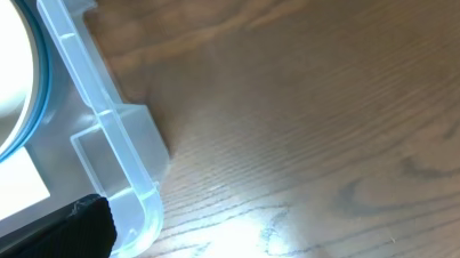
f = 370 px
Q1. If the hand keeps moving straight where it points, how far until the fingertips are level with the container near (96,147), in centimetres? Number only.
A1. 21.9

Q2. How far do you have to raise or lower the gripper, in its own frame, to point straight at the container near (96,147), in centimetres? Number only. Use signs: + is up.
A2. -11.7

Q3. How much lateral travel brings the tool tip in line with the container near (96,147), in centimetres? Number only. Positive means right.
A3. -17.7

